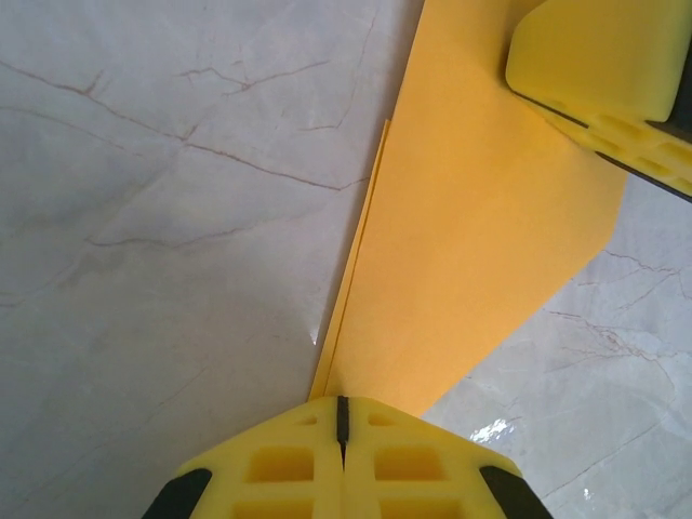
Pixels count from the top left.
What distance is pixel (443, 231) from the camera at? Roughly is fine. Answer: 10 centimetres
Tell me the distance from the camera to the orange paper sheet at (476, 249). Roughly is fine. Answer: 11 centimetres
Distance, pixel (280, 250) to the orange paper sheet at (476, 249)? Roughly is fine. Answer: 5 centimetres
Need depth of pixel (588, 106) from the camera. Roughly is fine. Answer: 8 centimetres
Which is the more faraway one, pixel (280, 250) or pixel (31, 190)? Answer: Pixel (280, 250)
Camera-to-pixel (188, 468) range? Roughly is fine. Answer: 6 centimetres
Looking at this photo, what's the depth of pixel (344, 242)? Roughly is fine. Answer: 9 centimetres
